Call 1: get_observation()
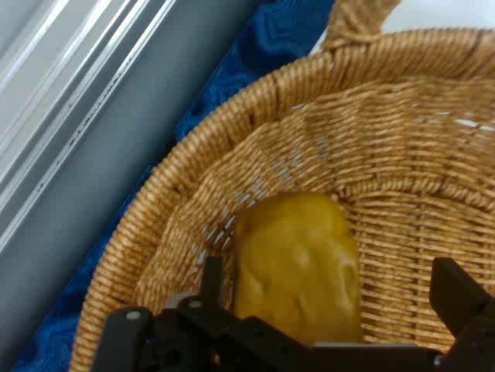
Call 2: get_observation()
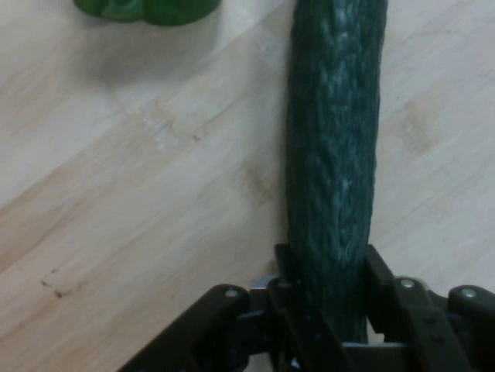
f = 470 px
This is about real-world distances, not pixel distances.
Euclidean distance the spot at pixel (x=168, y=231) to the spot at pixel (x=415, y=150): 115 mm
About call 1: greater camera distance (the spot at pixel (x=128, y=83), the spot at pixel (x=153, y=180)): the spot at pixel (x=128, y=83)
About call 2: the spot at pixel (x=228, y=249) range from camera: 205 mm
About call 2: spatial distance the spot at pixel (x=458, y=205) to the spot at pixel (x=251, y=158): 93 mm
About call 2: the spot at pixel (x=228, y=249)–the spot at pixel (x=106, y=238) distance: 54 mm
